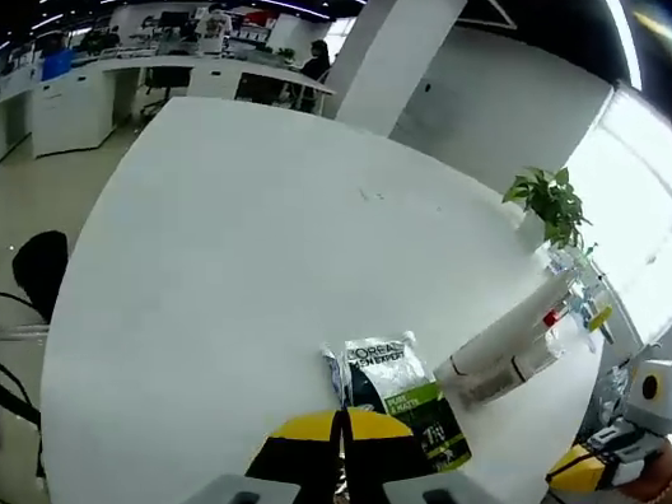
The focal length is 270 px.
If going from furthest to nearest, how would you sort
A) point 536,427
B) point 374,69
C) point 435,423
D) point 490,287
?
point 374,69 → point 490,287 → point 536,427 → point 435,423

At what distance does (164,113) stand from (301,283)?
60.8cm

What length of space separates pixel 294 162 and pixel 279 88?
2.601 metres

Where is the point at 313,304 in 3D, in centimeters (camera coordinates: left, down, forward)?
(2.2, 5.2, 26.2)

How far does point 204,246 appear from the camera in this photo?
0.263 m

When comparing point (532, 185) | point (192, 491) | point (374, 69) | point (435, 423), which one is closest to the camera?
point (192, 491)

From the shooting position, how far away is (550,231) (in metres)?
0.805

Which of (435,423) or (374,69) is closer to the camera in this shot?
(435,423)

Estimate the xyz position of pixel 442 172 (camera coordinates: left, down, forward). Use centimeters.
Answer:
(-43.6, -34.0, 102.4)

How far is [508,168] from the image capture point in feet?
6.945

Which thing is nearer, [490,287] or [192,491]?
[192,491]

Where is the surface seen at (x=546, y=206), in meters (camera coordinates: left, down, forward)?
(-0.824, -0.210, 0.813)

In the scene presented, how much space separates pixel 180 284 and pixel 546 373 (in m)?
0.577

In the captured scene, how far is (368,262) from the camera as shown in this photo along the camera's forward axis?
0.349m

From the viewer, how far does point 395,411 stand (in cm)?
19.8

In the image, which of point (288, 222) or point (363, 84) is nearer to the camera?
point (288, 222)

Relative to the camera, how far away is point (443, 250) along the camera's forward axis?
0.475 meters

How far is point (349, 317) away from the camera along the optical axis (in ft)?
0.880

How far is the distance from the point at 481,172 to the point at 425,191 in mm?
2165

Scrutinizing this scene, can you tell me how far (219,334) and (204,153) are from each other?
351mm

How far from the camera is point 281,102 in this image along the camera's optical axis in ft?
8.583

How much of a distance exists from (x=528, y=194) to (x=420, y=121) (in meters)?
2.467

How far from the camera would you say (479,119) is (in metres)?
2.316
